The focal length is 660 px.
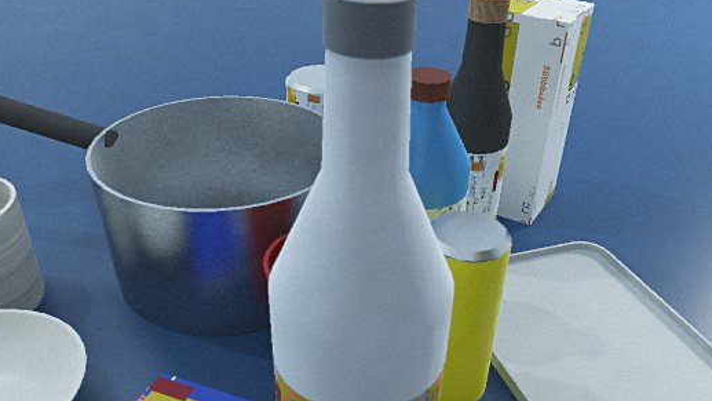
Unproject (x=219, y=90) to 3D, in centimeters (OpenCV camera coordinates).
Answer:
(-18.6, -15.1, 93.5)

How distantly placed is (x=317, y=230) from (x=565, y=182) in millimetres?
551

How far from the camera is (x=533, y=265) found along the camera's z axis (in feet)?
1.942

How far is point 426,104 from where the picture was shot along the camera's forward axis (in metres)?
0.431

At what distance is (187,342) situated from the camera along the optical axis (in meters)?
0.505

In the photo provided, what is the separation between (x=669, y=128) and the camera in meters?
0.863

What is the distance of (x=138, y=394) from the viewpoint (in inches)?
18.10

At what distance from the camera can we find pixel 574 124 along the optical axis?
0.867m

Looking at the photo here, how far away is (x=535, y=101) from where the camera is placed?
0.596 meters

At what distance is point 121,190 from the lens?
0.581m

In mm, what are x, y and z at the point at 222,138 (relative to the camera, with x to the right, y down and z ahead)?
(-125, -58, 636)

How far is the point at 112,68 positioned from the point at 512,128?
0.637 metres

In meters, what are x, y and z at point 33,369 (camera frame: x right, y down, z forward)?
(-0.223, 0.118, 0.467)

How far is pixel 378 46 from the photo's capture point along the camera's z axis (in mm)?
207
